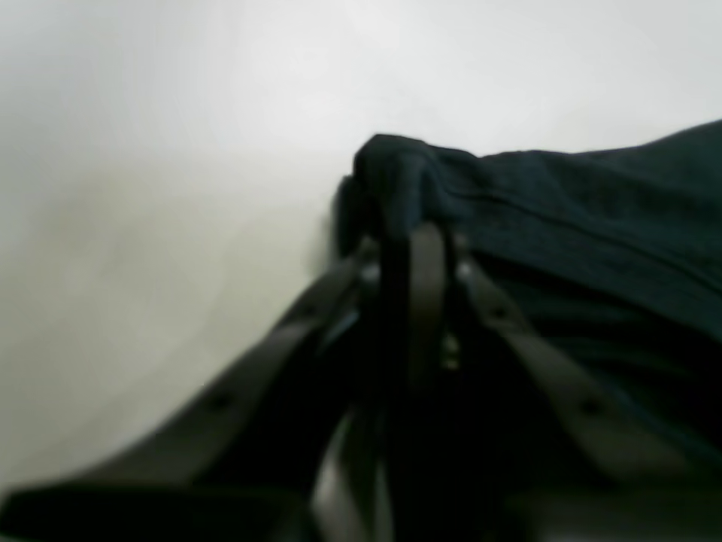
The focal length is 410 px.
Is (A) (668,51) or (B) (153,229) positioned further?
(A) (668,51)

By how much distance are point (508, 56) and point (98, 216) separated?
5.71 inches

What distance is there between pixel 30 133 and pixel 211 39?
0.053 meters

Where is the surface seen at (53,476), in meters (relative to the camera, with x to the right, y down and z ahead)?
(-0.073, 0.050, 0.105)

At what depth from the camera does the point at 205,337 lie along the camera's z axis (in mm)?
115

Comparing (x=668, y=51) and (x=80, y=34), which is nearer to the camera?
(x=80, y=34)

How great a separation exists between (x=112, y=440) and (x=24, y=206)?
6.1 centimetres

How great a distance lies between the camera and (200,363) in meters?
0.114

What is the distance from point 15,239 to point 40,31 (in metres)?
0.054

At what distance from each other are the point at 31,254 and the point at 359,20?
11.5 cm

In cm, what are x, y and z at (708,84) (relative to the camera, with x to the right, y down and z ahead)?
(16.8, -9.0, 18.0)

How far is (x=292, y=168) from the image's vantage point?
0.410 feet

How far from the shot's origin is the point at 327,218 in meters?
0.125

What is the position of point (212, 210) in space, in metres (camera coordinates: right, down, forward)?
(-0.041, -0.017, 0.118)

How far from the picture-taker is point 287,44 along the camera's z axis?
5.07 inches

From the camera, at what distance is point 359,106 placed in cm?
13.3

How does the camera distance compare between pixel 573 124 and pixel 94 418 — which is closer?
pixel 94 418

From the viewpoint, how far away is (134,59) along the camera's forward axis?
11.8cm

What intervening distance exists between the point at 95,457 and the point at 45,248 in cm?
5.3

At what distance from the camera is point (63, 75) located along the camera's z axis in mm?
113

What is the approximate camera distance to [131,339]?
0.363 ft
